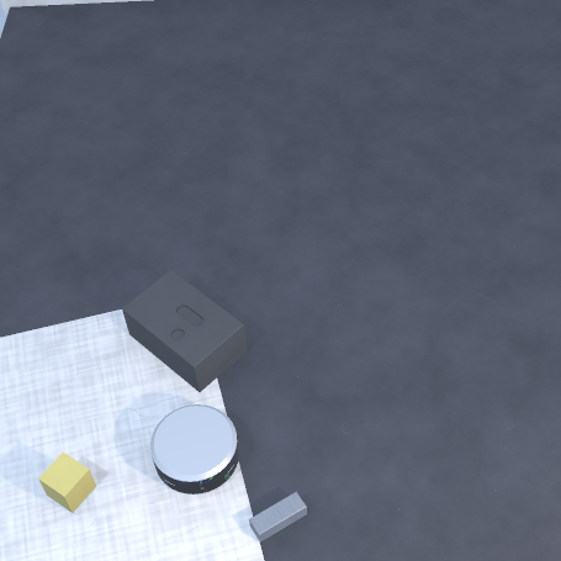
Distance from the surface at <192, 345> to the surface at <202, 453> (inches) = 5
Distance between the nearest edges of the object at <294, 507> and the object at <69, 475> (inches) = 6
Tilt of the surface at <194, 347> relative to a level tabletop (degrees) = 0
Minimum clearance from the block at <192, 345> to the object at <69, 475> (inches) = 6
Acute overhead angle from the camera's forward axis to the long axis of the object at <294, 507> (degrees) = 62
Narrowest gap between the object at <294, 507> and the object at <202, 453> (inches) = 2
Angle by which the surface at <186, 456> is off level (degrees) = 0
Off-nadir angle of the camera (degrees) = 40
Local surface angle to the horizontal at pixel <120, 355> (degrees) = 0
